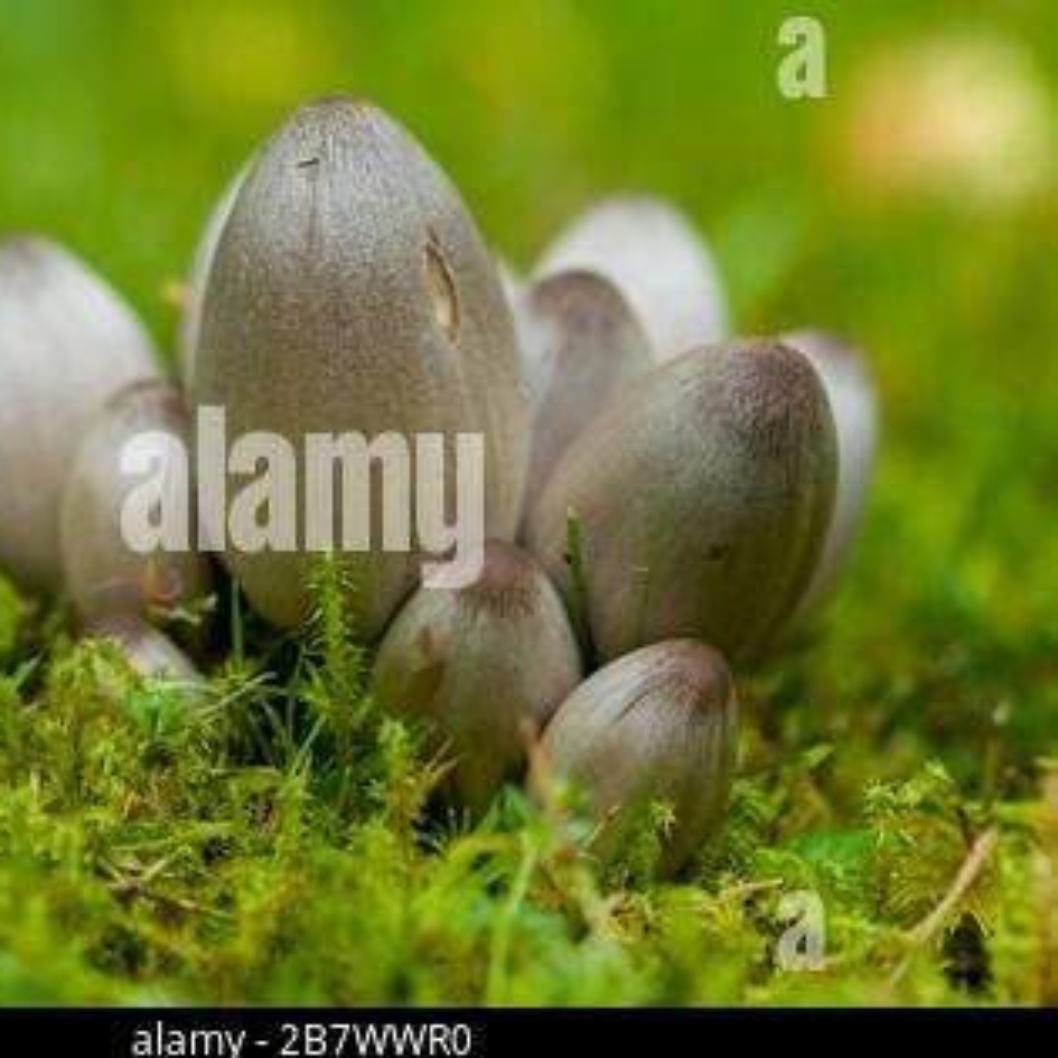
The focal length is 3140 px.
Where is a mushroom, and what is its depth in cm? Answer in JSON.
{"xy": [354, 340], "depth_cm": 29.0}
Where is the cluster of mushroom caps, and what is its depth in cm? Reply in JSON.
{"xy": [357, 340], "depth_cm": 29.0}
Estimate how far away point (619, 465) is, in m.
0.30
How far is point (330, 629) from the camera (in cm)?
29.1
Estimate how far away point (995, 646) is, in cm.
35.0
